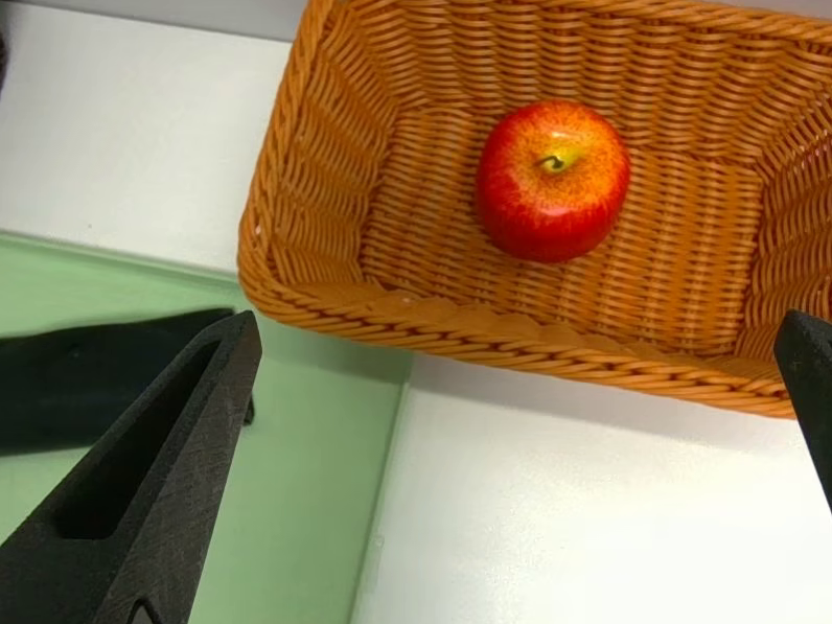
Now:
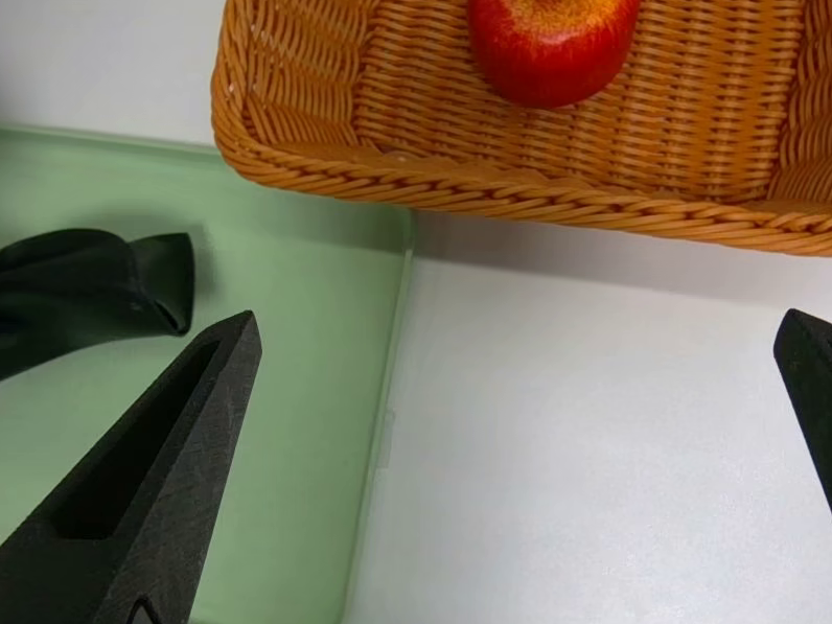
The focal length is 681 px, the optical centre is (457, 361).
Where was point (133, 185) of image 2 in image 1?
[138, 302]
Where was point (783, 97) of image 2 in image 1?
[747, 266]
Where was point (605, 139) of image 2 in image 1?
[590, 291]
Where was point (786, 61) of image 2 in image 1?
[749, 235]
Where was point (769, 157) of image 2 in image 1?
[736, 317]
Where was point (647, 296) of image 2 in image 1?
[626, 435]
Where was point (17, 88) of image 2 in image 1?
[31, 202]
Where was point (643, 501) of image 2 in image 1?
out of view
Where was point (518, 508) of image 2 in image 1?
out of view
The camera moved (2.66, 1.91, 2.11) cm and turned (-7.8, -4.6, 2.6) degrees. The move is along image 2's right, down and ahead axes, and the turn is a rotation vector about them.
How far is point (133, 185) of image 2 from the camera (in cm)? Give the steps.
Match in image 1: (138, 302)
Lens distortion: small
Without the rotation = (138, 302) rotated by (7.8, 4.6, -2.6) degrees = (193, 224)
Disparity in x = 193 - 133 = 60 px
Pixels from centre = 193 - 457 = -264 px
Depth = (focal length × move right - pixels from centre × move ahead) / disparity = (681 × 2.66 - (-264) × 2.11) / 60 = (1811.46 - (-557.04)) / 60 = 2368.5 / 60 = 39.5 cm
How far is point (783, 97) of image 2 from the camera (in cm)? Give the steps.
Match in image 1: (747, 266)
Lens distortion: small
Without the rotation = (747, 266) rotated by (7.8, 4.6, -2.6) degrees = (817, 148)
Disparity in y = 148 - 97 = 51 px
Pixels from centre = 148 - 361 = -213 px
Depth = (focal length × move down - pixels from centre × move ahead) / disparity = (681 × 1.91 - (-213) × 2.11) / 51 = (1300.71 - (-449.43)) / 51 = 1750.14 / 51 = 34.3 cm
